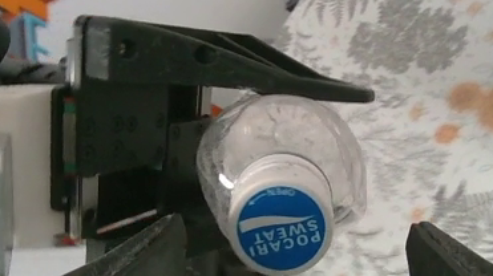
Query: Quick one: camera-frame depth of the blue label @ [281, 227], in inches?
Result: Its depth is about 5.6 in.
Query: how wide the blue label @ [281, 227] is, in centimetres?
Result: Just about 2.4 cm.
